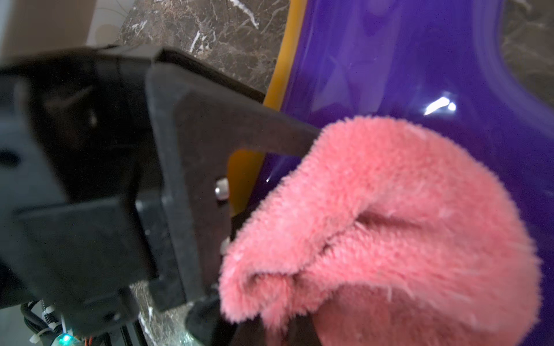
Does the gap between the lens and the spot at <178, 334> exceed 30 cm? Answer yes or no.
No.
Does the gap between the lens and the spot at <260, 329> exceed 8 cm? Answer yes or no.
No.
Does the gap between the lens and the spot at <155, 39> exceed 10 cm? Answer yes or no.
Yes.
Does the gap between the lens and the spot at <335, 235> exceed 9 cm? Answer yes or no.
No.
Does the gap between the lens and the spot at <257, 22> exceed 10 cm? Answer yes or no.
Yes.
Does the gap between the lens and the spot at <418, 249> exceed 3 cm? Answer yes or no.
Yes.
